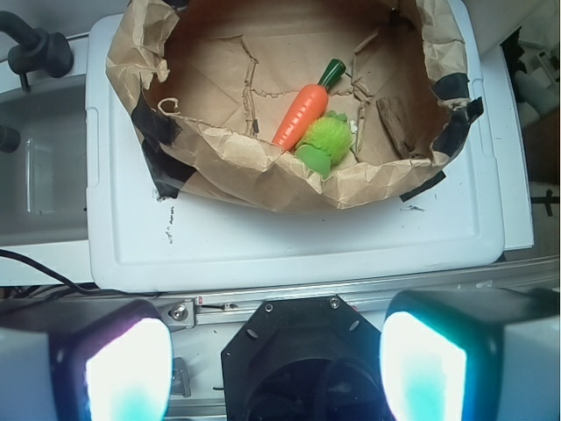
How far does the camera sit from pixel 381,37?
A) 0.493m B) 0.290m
B
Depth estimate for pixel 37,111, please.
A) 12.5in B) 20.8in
A
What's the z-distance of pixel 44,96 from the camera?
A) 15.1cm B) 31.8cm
B
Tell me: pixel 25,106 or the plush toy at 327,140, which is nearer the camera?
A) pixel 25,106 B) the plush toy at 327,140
B
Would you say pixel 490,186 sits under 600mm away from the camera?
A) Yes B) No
A
